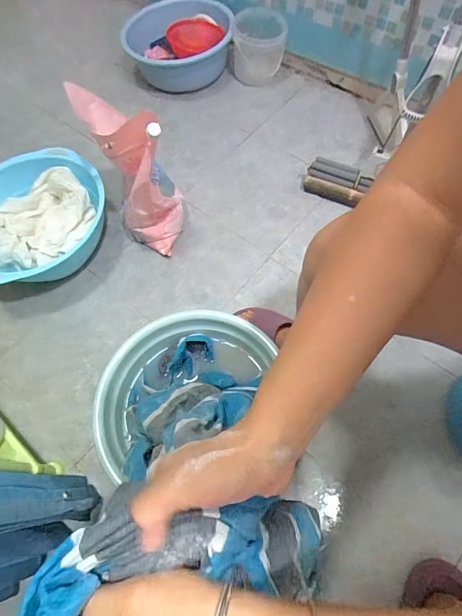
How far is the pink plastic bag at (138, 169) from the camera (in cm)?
80.3
